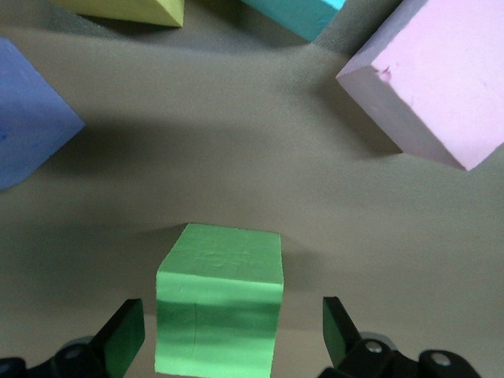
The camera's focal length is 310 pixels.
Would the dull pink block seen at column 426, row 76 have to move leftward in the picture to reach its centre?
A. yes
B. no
A. yes
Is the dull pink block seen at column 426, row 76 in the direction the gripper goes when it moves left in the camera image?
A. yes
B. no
B. no
